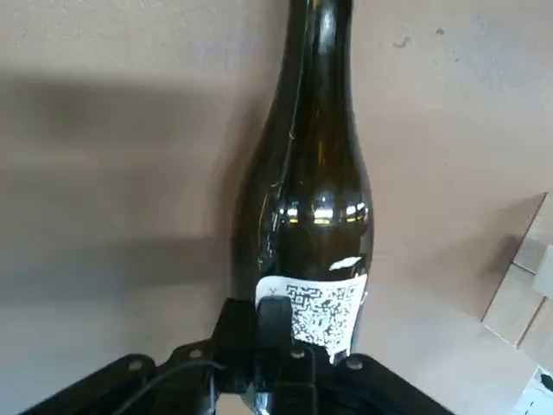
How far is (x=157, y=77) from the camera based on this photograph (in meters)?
0.175

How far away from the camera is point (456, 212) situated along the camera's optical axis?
0.338 meters

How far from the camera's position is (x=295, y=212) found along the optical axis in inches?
6.39

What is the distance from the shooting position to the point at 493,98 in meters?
0.295

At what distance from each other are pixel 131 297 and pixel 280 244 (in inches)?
4.65

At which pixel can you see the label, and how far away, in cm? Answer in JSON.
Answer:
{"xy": [327, 313], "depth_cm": 17.3}

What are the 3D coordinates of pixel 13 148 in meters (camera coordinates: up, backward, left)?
(0.030, -0.160, 0.129)

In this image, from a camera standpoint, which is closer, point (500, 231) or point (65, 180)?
point (65, 180)

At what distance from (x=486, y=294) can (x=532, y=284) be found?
0.058 meters

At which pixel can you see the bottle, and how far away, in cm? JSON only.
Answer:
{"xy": [311, 207], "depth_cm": 16.0}

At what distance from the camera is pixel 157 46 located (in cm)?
17.0

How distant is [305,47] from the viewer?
0.511 ft

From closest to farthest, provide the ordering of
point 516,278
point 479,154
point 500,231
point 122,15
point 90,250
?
1. point 122,15
2. point 90,250
3. point 479,154
4. point 500,231
5. point 516,278

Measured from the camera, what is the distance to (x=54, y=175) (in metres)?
0.172

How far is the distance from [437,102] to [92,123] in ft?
0.813

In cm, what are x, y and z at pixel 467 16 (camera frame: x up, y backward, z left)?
(14.5, -24.7, -14.1)

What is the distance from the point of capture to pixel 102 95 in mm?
168

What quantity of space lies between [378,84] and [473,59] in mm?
96

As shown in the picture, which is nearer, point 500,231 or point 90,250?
point 90,250
